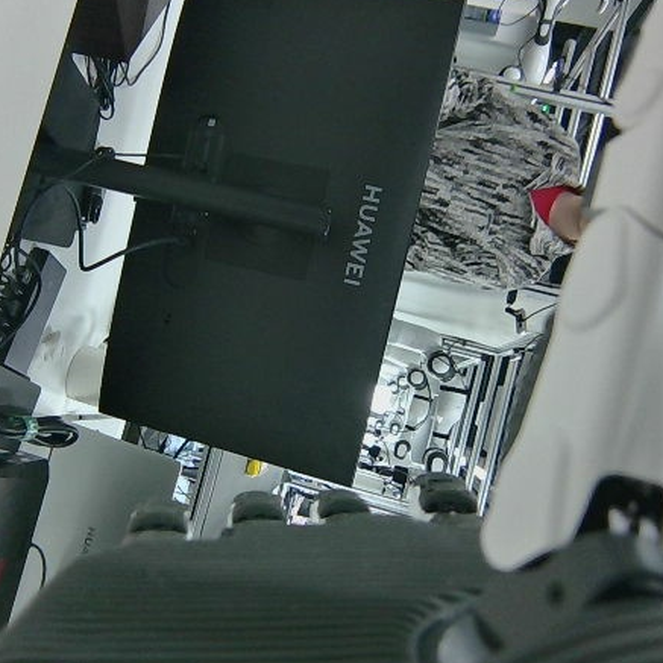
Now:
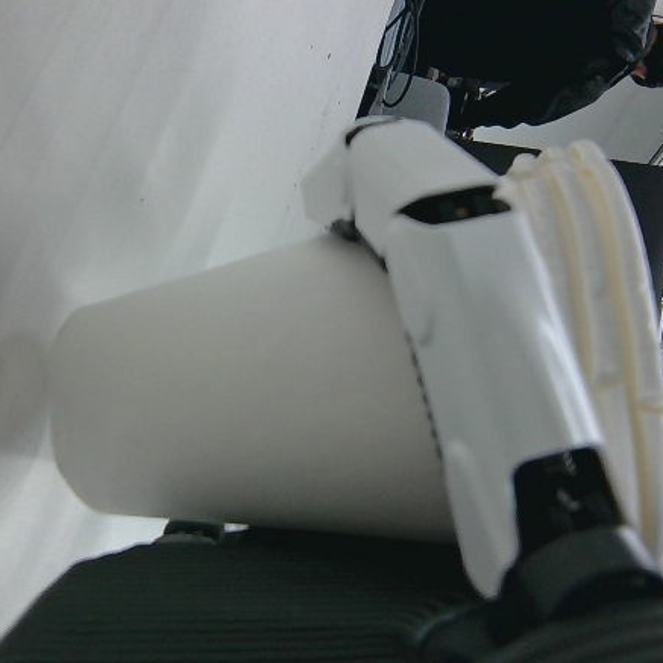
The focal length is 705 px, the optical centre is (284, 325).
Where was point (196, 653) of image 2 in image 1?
on the gripper
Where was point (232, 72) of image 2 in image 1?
out of view
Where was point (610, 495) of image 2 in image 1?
on the gripper
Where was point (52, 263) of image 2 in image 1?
out of view
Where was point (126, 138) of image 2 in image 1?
out of view
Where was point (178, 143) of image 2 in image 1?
out of view
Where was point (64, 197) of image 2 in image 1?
out of view
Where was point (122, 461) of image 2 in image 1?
out of view
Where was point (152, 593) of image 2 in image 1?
on the gripper
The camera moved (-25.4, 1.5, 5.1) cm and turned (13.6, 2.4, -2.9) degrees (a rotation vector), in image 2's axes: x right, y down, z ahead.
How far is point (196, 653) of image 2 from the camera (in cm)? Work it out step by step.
In image 1: it moves with the camera, so can't triangulate
Depth by eye ≈ 7.3 cm
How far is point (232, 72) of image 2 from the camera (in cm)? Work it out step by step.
In image 1: out of view, so can't triangulate
Depth by eye ≈ 27.8 cm
